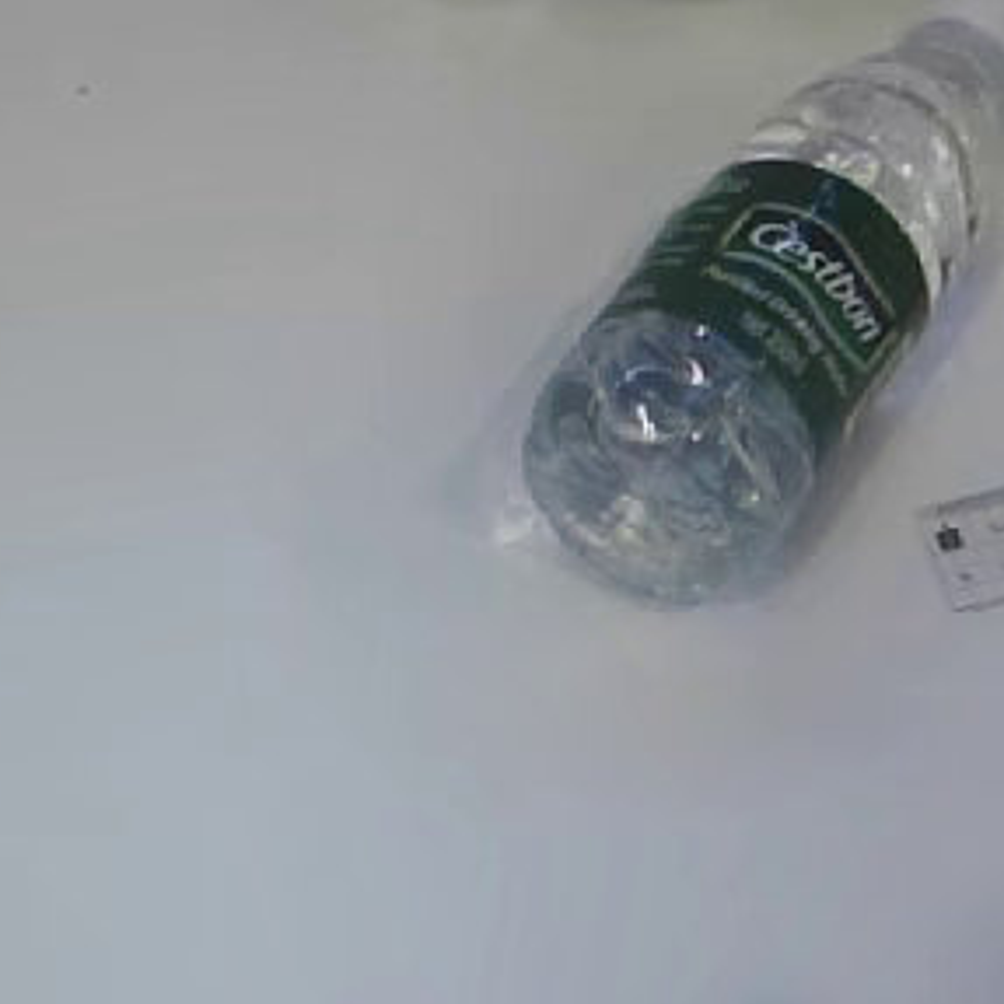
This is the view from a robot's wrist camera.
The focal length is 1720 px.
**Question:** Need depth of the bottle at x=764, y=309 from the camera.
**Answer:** Approx. 14.1 inches

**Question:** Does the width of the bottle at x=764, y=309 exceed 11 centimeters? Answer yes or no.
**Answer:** No

